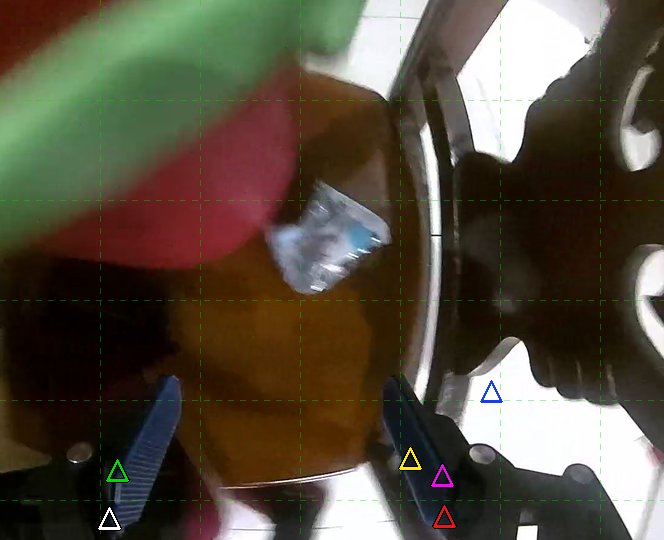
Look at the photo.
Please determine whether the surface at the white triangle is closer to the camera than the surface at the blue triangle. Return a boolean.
True
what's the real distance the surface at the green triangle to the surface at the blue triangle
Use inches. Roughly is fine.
Somewhere around 25 inches.
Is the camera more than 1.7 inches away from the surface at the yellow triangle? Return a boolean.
True
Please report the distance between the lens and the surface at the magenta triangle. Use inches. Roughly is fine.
3 inches.
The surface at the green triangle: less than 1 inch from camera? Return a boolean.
False
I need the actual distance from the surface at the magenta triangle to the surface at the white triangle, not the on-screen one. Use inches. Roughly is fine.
I get 3 inches.
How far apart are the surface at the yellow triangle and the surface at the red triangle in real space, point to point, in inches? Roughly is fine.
They're about 1 inch apart.
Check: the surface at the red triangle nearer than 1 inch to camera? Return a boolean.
False
